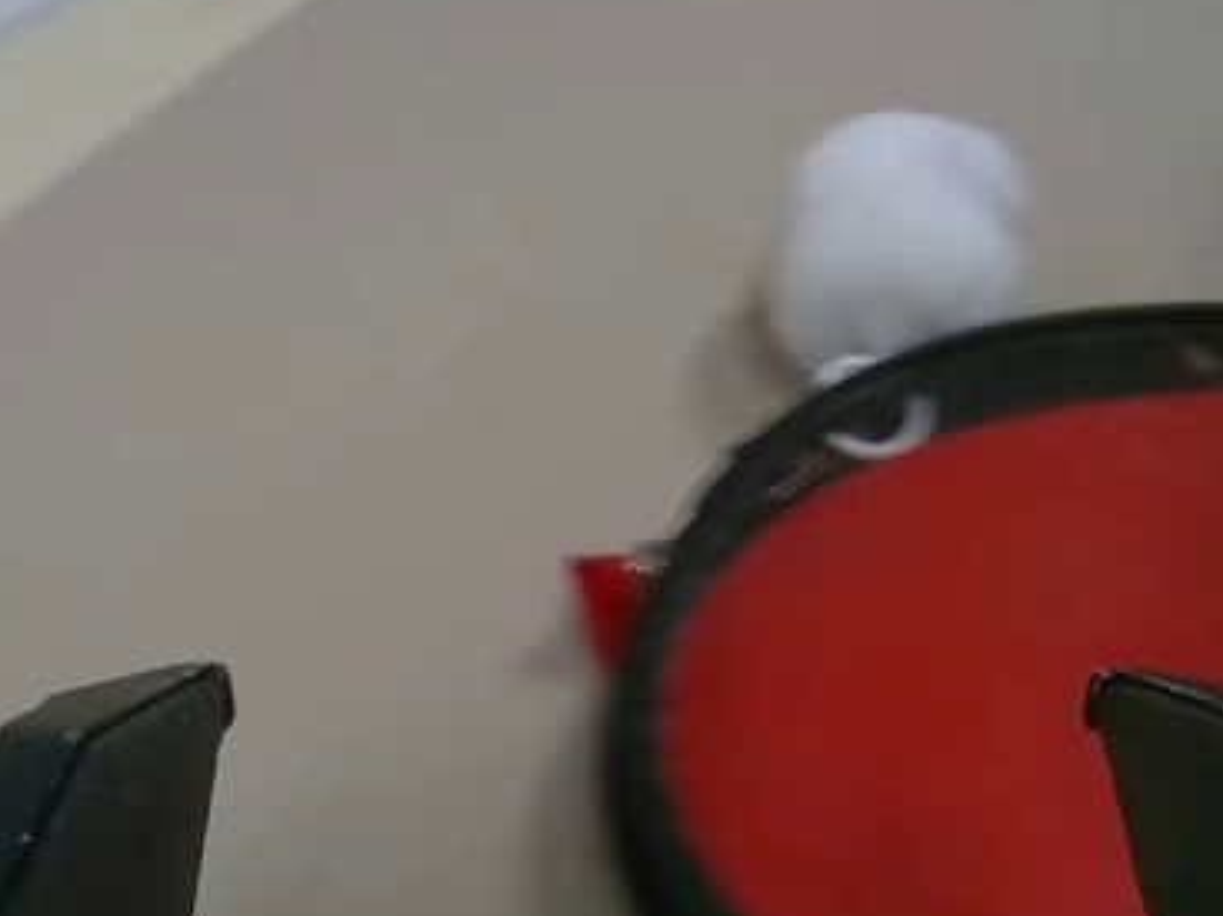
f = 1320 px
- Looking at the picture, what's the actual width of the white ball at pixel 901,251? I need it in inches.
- About 1.8 inches
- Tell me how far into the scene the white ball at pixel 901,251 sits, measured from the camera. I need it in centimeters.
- About 25.3 centimeters
